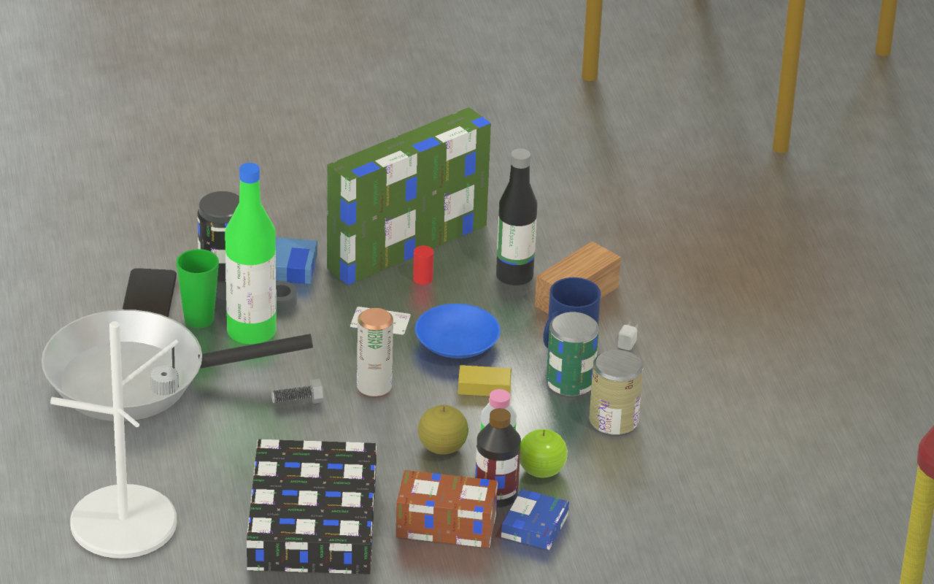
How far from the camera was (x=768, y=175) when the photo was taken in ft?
16.750

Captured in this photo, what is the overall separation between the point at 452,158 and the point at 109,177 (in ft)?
1.985

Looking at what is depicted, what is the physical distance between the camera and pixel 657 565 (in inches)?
169.75

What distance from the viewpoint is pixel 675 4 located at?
5540 mm

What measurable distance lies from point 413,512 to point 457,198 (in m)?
0.739

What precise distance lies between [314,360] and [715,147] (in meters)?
0.896

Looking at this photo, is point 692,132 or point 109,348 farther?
point 692,132

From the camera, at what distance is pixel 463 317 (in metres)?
4.742

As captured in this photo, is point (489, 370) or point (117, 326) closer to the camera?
point (117, 326)

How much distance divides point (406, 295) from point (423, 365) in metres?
0.180

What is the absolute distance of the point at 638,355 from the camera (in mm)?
4700

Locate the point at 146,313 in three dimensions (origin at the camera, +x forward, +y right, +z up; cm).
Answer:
(467.3, -49.1, -3.3)

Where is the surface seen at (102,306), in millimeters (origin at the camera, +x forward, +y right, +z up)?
(4755, -568, -23)

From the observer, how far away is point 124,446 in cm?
425.6

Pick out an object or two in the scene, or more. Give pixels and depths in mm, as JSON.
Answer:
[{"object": "can", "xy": [374, 352], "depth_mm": 4541}, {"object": "box", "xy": [535, 519], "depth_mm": 4342}]

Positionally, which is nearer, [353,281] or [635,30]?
[353,281]

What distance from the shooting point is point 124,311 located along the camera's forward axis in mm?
4675

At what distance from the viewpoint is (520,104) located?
5257 millimetres
